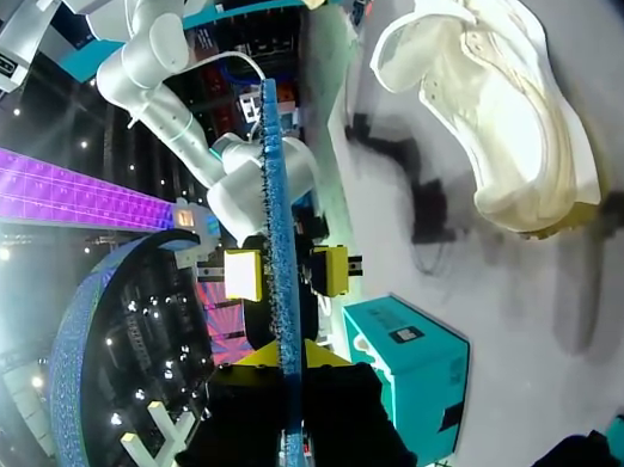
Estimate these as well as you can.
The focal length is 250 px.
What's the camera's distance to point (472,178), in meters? ~0.272 meters
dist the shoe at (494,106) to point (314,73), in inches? ~168.1 inches
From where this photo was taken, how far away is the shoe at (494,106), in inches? ~6.1 inches
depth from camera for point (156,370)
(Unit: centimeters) ~471.0 centimeters
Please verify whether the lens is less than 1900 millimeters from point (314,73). no
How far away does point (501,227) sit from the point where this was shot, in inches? ~9.3 inches
